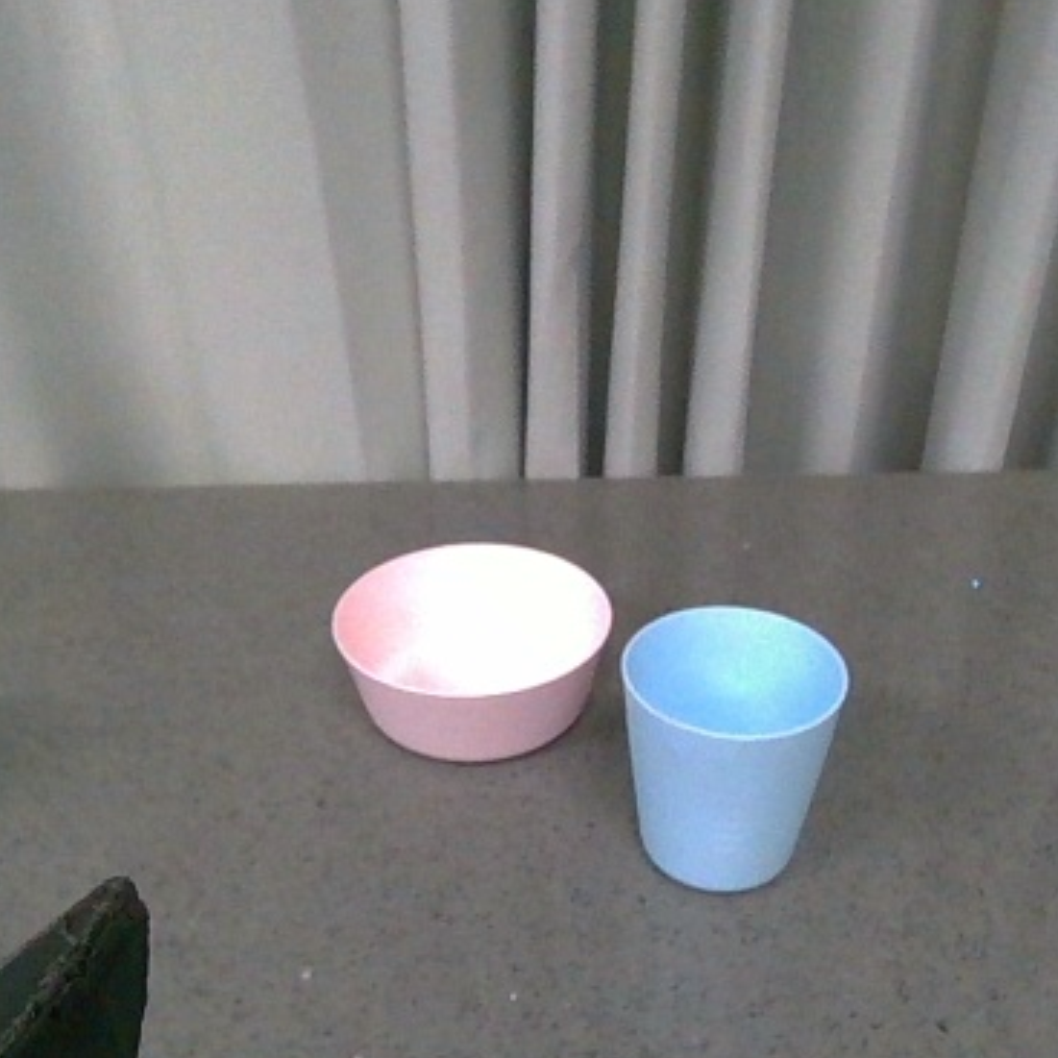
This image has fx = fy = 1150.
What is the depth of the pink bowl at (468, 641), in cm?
50.1
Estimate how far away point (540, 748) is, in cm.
50.0
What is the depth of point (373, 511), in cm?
70.1
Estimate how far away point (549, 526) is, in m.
0.68
